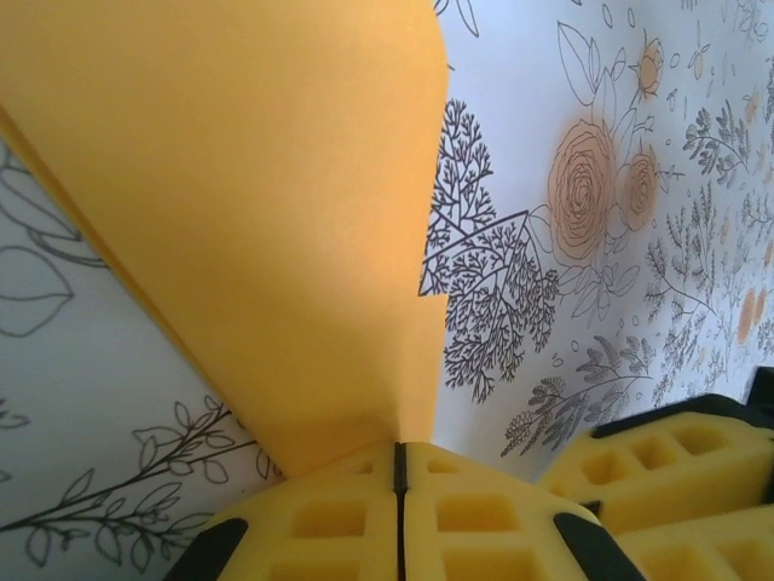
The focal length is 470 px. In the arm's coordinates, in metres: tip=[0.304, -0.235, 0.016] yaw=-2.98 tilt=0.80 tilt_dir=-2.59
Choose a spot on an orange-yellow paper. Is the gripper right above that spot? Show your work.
Orange-yellow paper: at (237, 148)
Going straight down, the gripper lands at: (388, 457)
Error right in the picture ≈ -0.030 m
Error up in the picture ≈ 0.059 m
Picture right, in the arm's axes = (cos(yaw), sin(yaw)) = (cos(-2.98), sin(-2.98)) = (-0.987, -0.161)
Picture up, in the arm's axes = (-sin(yaw), cos(yaw)) = (0.161, -0.987)
Move = error right * picture right + error up * picture up = -0.030 * (-0.987, -0.161) + 0.059 * (0.161, -0.987) = (0.039, -0.053) m
New position = tip + move = (0.304, -0.235) + (0.039, -0.053) = (0.343, -0.288) m
Length of the move = sqrt(0.039^2 + (-0.053)^2) = 0.066 m
Lined up (within 0.02 m)? 0.066 >= 0.02, so no
